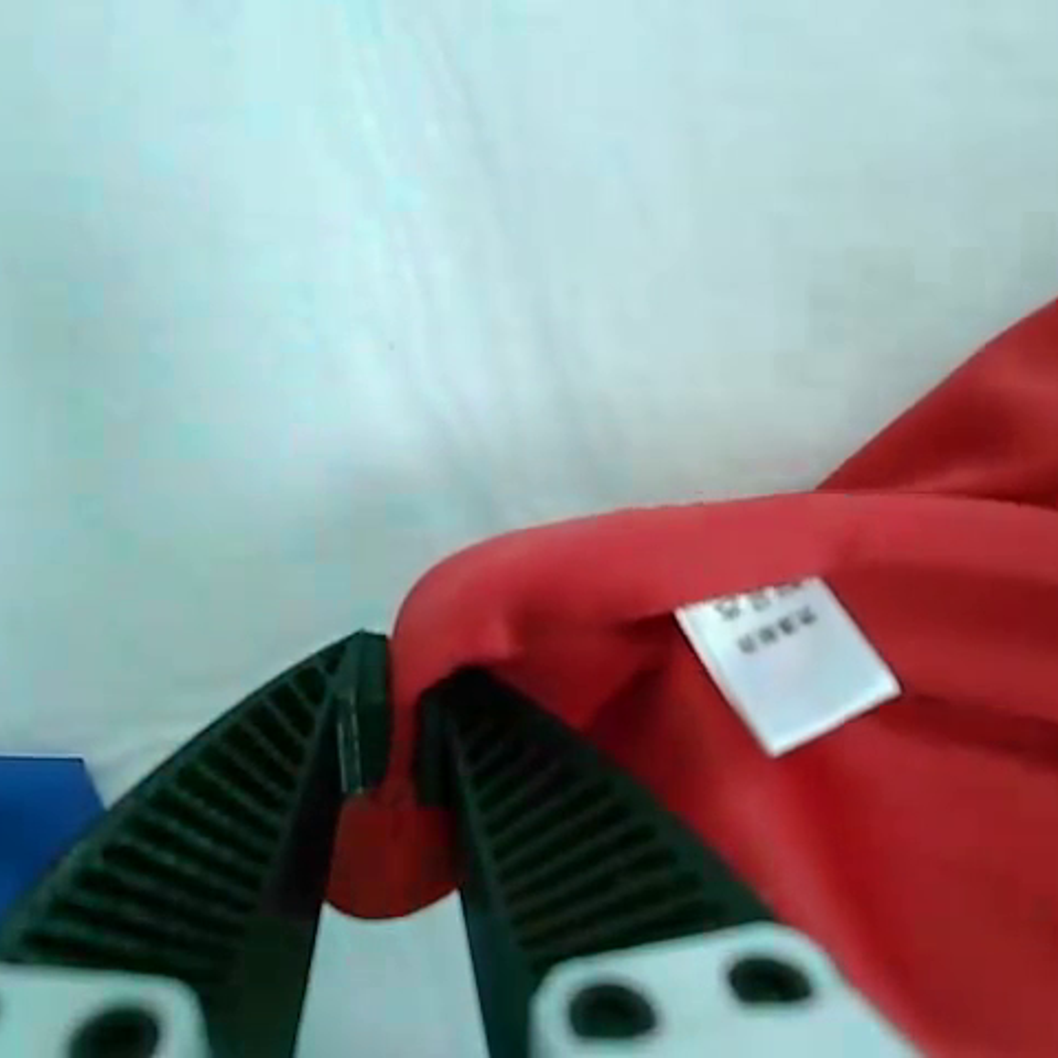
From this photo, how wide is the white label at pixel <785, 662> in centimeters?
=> 2.0 centimeters
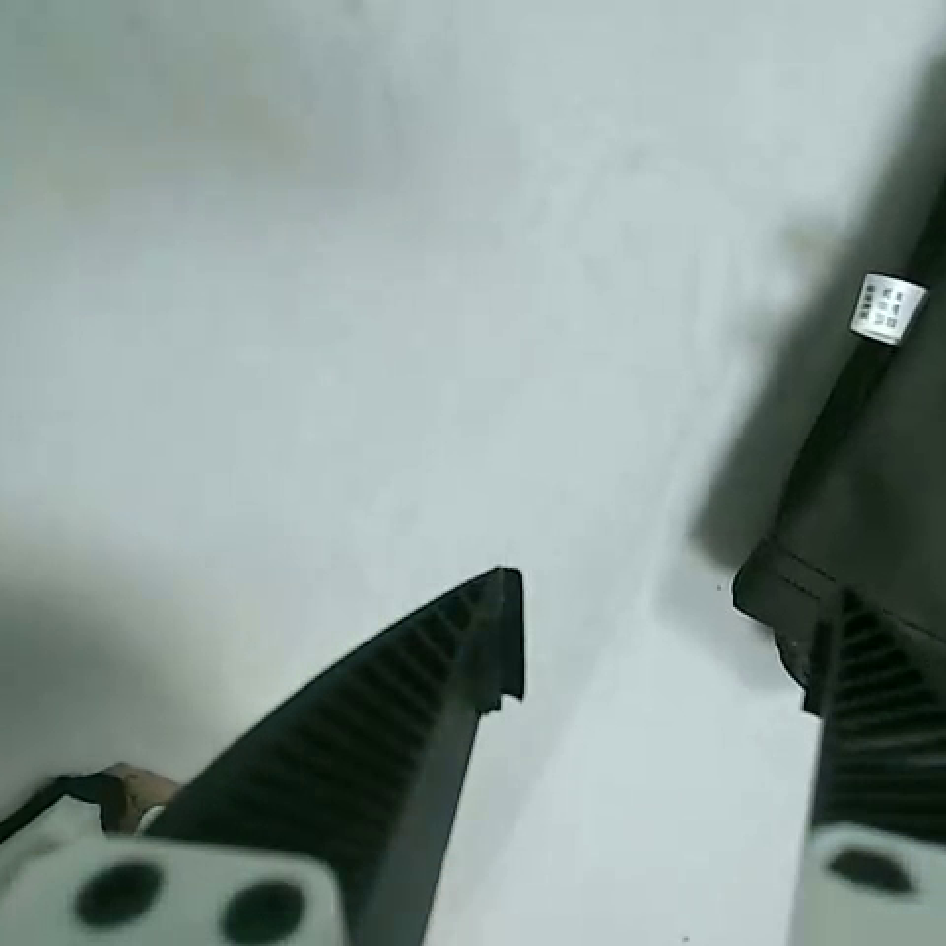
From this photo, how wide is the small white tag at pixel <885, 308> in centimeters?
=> 1.4 centimeters
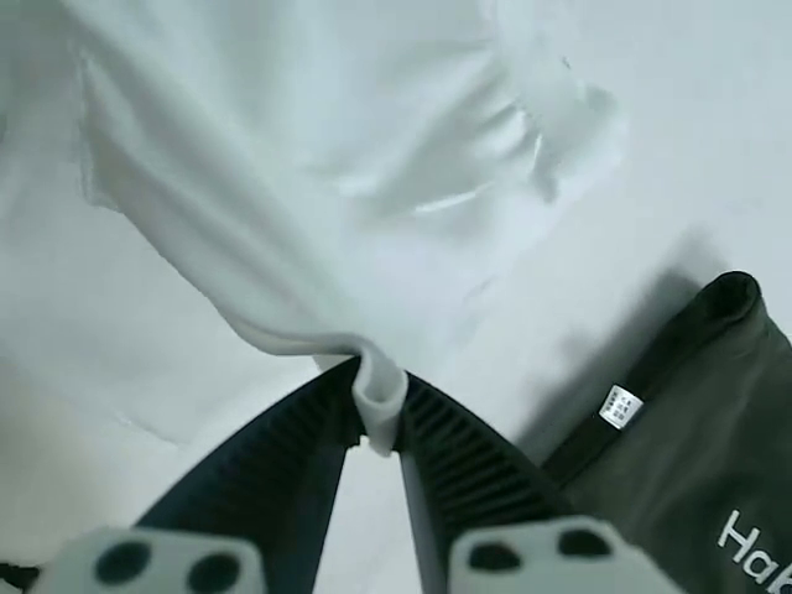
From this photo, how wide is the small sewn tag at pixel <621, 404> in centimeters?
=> 1.3 centimeters
